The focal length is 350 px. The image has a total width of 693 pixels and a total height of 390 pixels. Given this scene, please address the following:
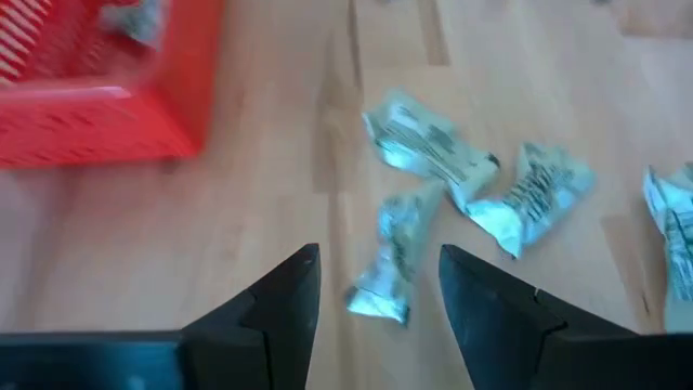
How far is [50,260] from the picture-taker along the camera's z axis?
0.132 metres

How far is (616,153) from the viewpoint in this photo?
0.145m

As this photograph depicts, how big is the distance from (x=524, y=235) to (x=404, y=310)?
0.166 feet

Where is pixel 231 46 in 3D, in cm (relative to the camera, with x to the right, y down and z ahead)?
(-6.0, -7.7, 17.6)

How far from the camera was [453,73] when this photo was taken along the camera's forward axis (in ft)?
0.543

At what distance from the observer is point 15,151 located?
125 mm

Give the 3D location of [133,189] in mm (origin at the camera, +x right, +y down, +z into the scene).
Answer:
(-89, -4, 144)

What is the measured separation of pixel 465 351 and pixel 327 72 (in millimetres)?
133

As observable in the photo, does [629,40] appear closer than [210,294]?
No

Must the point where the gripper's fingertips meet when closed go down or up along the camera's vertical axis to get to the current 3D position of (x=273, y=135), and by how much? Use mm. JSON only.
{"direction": "up", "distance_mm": 46}

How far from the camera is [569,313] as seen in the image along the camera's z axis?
2.52 inches

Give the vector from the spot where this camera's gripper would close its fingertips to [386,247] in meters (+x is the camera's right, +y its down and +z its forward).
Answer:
(0.003, -0.002, 0.016)

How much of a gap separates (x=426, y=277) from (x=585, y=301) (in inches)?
2.18

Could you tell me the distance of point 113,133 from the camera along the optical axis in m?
0.117

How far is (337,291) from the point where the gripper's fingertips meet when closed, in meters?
0.025

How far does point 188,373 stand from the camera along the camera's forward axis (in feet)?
0.117

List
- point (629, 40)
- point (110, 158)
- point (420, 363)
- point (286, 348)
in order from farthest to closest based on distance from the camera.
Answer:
point (629, 40) > point (110, 158) > point (420, 363) > point (286, 348)

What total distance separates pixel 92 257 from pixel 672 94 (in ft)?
0.836

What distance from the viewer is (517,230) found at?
12.3 centimetres

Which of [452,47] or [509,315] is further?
[452,47]

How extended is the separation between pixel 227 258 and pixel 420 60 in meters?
0.126

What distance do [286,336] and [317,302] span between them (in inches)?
1.17

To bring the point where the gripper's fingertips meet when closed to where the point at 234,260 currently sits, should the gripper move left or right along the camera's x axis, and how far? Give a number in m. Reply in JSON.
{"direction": "left", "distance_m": 0.053}

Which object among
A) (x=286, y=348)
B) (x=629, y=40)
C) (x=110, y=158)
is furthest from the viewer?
(x=629, y=40)

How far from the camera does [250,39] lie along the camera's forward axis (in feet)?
0.583

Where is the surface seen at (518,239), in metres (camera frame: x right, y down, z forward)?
(0.059, 0.015, 0.123)
